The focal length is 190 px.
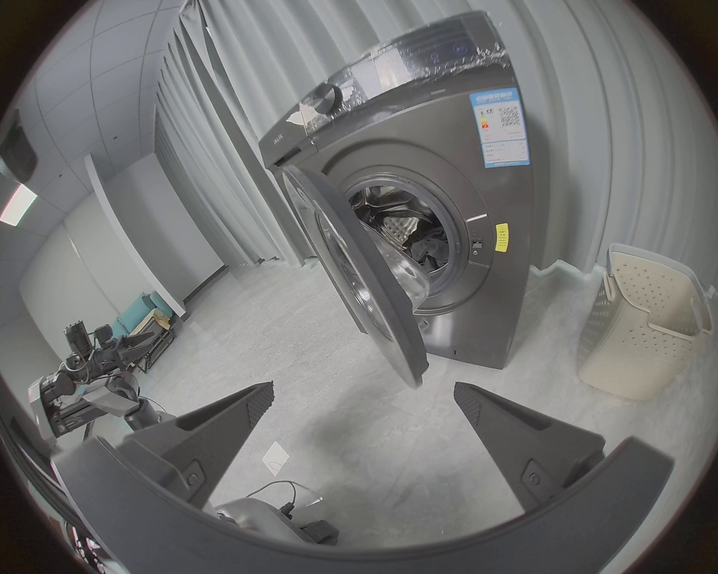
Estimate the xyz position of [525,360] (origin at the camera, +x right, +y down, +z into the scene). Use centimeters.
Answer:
(56.8, 25.2, 50.9)

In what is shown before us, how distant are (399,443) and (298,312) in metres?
1.005

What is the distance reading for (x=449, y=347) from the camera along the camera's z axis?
585 millimetres

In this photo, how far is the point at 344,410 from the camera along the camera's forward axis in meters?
0.636

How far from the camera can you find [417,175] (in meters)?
0.316

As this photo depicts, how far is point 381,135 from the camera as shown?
287 mm

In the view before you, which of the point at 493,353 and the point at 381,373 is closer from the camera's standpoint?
the point at 493,353

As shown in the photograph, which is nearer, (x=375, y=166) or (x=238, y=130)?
(x=375, y=166)

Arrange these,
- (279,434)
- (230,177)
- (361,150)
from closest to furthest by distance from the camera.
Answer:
(361,150), (279,434), (230,177)

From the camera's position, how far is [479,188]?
26.6cm

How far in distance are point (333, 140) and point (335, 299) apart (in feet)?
3.244

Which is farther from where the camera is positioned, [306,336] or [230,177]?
[230,177]

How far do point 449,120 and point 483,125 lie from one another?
0.170ft

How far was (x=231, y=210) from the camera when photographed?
6.048 feet

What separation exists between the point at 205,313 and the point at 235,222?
1.230 metres

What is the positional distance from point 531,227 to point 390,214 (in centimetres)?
54.1

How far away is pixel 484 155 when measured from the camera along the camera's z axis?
226 mm

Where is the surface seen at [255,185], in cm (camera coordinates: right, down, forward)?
(-78.3, -76.4, 125.5)

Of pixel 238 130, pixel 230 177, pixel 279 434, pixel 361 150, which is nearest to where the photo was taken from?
pixel 361 150

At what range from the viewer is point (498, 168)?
0.226m

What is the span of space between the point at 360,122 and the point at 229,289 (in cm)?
280.9

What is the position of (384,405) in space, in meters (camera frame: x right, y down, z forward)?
(0.089, 0.412, 0.604)

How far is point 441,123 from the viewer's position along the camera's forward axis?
22.7cm
